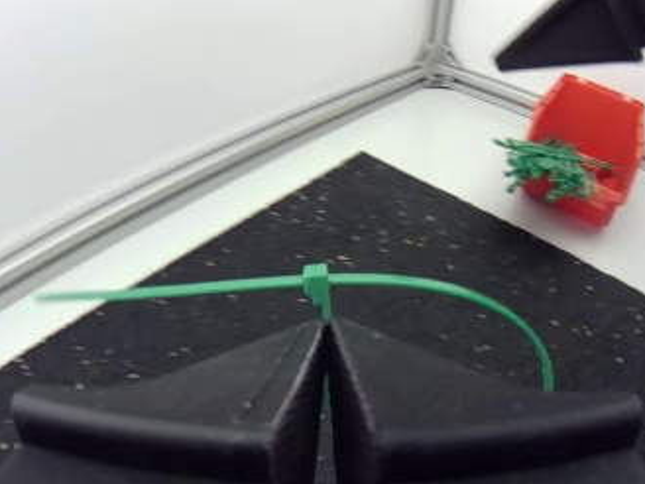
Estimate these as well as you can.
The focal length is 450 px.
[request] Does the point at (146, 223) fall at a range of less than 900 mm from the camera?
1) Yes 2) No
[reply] 1
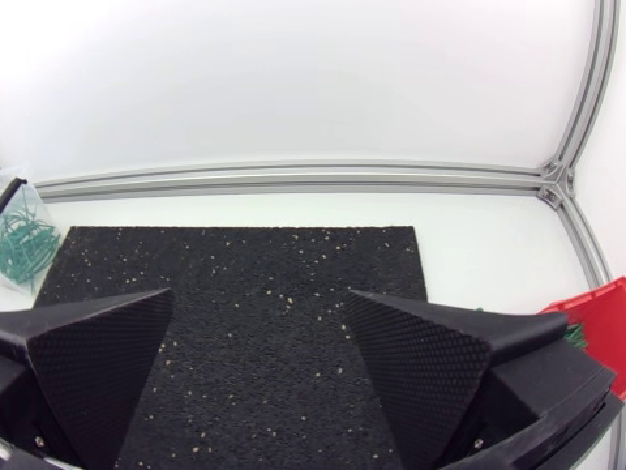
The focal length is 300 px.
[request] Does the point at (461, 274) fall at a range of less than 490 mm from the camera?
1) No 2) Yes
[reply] 2
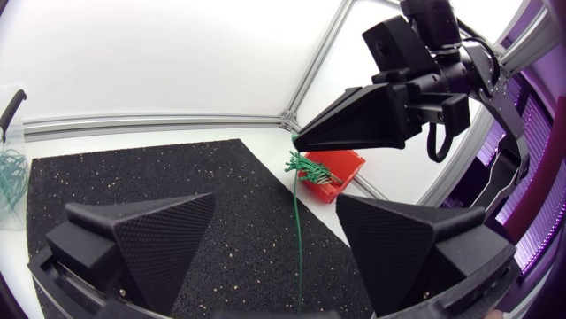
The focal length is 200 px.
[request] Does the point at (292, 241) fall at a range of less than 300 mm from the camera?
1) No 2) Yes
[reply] 1
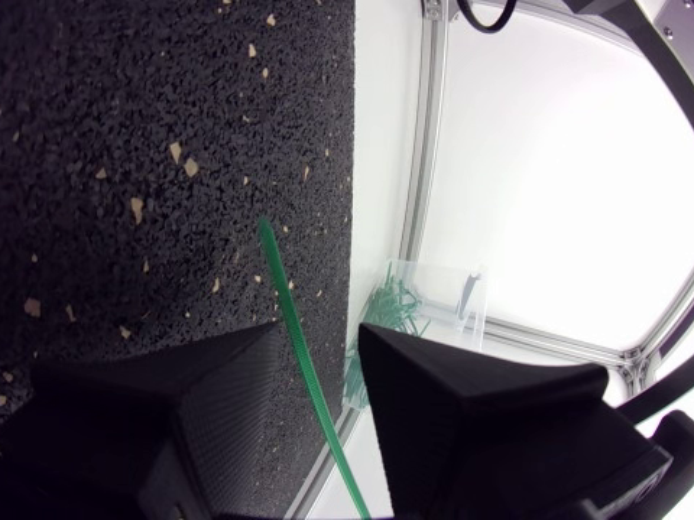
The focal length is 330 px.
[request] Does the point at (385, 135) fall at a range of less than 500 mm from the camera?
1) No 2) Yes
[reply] 2
